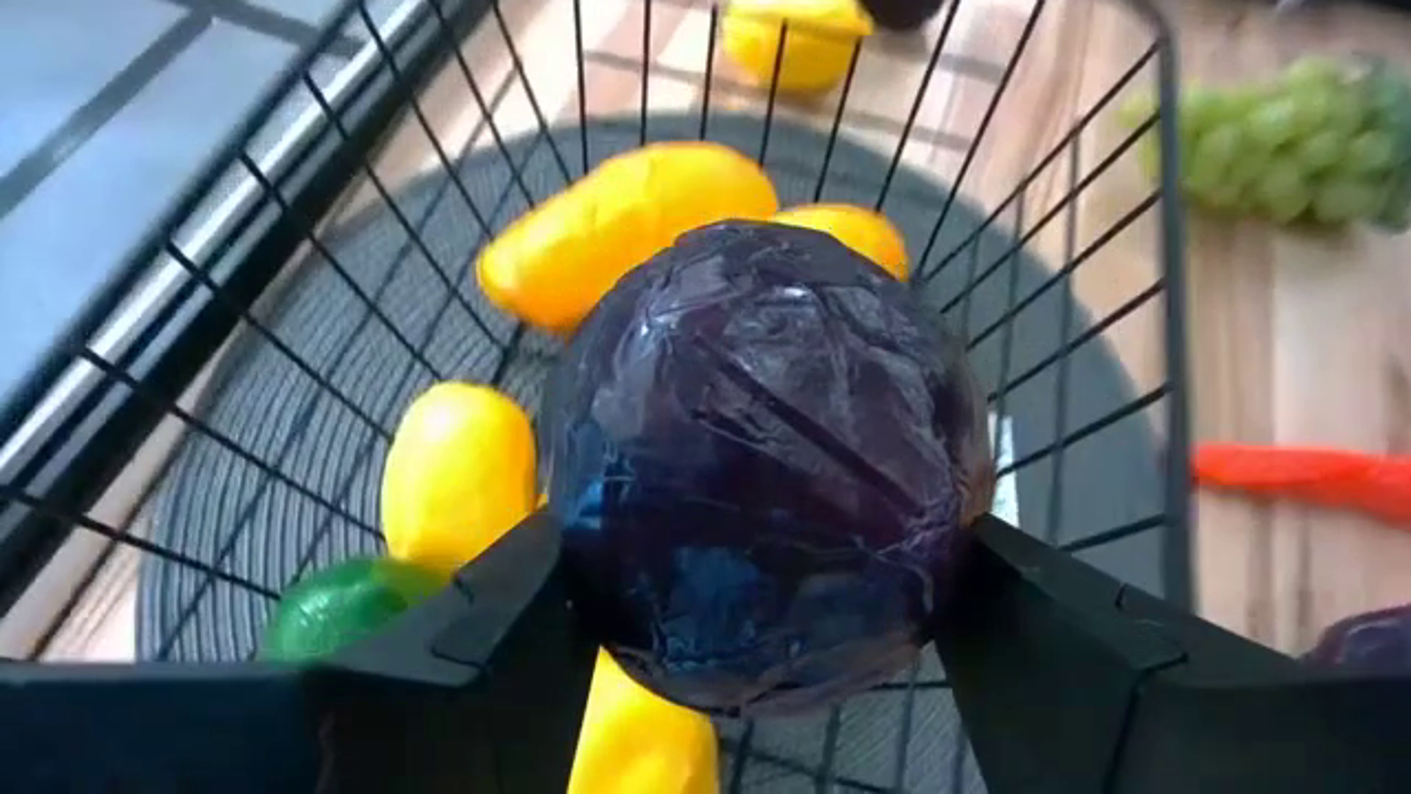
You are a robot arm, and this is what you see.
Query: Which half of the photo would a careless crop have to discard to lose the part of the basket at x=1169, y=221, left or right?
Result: right
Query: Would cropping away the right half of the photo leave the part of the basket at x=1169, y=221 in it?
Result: no
